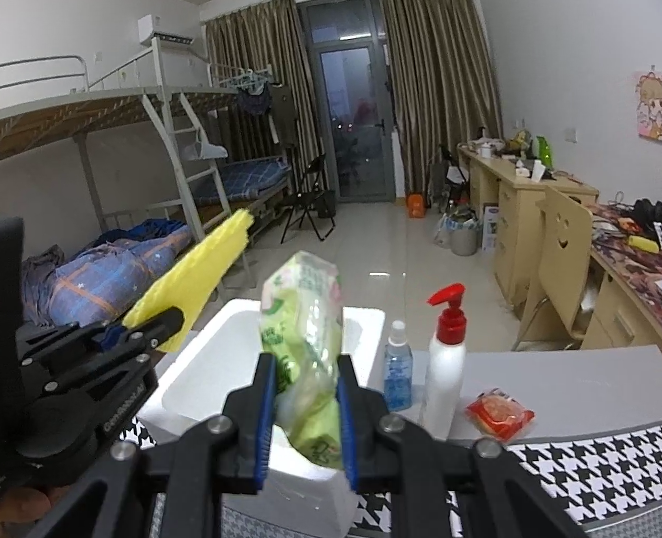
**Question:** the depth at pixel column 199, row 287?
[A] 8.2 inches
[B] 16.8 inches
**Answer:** A

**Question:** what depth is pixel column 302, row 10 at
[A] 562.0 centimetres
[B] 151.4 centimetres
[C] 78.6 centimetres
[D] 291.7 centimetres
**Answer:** D

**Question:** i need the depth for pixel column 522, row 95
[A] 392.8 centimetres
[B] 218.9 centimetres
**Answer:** B

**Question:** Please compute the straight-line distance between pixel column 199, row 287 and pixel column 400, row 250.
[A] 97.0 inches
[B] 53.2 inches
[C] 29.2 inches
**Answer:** A

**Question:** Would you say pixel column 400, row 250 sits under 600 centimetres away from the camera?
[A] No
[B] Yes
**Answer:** B

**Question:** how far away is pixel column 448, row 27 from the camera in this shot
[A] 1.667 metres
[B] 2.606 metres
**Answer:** B

